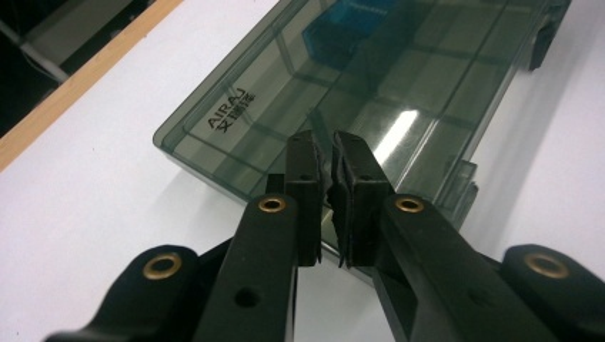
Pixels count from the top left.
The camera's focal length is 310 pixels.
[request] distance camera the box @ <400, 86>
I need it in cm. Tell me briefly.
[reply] About 18.7 centimeters.
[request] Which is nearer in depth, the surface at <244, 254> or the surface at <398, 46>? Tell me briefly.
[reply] I'd say the surface at <244, 254>.
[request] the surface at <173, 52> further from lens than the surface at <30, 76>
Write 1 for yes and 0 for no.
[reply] 0
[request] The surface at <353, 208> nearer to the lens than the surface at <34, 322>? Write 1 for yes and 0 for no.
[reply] 1
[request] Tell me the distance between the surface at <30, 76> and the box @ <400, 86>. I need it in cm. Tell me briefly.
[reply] I'd say 189.6 centimeters.
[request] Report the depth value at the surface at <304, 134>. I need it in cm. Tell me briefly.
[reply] Around 11.9 centimeters.
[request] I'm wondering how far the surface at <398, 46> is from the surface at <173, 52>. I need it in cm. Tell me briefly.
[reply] I'd say 20.5 centimeters.
